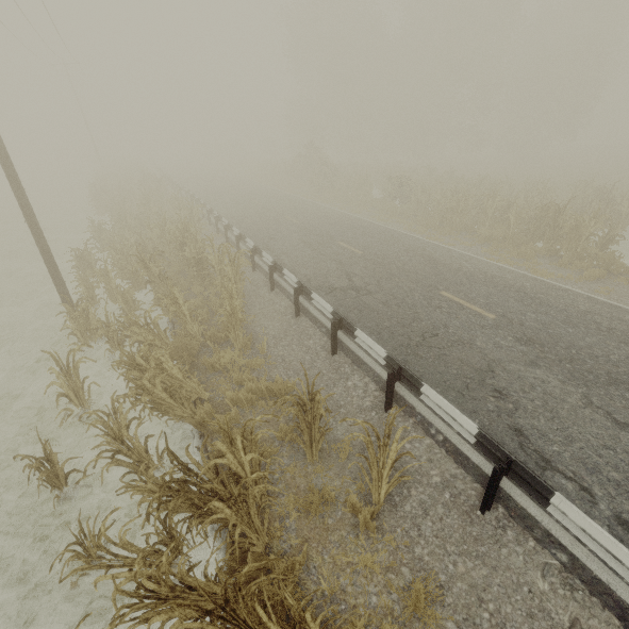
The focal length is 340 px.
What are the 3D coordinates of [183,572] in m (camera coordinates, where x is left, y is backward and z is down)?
(1.33, -3.47, 2.61)

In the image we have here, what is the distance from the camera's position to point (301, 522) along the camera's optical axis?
4587 millimetres

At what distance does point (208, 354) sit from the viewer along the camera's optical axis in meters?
8.03

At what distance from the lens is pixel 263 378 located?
665 centimetres

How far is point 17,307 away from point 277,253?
9532 mm

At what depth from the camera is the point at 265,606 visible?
10.1 ft

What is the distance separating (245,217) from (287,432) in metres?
16.0

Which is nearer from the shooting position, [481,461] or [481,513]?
[481,513]

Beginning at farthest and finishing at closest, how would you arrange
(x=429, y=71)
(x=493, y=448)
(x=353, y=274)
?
(x=429, y=71), (x=353, y=274), (x=493, y=448)

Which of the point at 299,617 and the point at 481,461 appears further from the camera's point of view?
the point at 481,461

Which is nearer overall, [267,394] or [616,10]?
[267,394]

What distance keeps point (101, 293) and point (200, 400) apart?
861 centimetres

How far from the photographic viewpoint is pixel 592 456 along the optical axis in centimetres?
511

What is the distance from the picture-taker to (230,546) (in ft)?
13.6

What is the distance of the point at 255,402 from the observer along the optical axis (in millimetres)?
6328

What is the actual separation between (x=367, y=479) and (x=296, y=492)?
1112 millimetres

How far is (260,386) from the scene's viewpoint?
6.60m

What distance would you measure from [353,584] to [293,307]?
6.92m

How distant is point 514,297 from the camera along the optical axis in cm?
959

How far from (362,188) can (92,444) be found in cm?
2135

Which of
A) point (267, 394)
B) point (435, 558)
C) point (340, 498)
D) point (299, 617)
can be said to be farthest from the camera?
point (267, 394)
